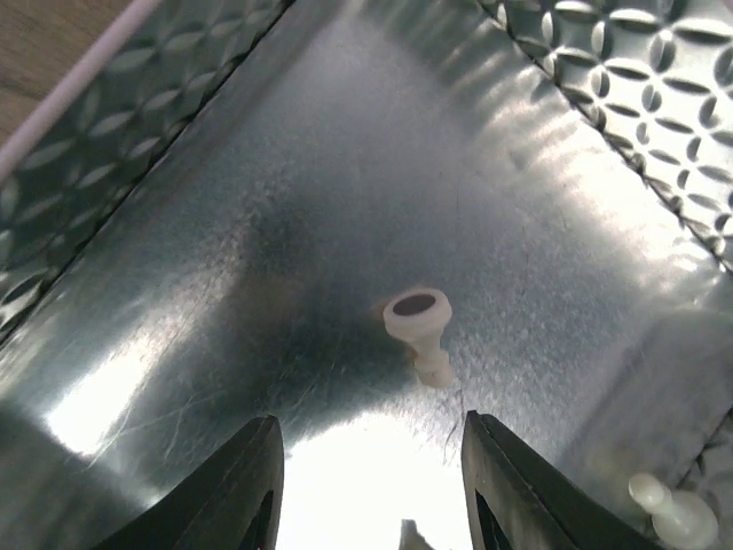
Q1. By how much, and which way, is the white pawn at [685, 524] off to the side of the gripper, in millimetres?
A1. The arm's lateral step to align the jaws with the white pawn at [685, 524] is 86 mm right.

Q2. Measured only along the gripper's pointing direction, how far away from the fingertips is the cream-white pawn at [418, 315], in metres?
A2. The remaining forward travel before the fingers are even with the cream-white pawn at [418, 315] is 0.030 m.

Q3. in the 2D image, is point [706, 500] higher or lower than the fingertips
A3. Point [706, 500] is lower in the 2D image.

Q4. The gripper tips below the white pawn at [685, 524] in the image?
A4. No.

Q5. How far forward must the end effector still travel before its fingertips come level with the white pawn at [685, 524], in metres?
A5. For the fingertips to be even with the white pawn at [685, 524], the arm must advance 0.011 m.

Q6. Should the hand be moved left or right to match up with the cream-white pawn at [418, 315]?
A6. Horizontally, the cream-white pawn at [418, 315] is offset from the gripper to the right.

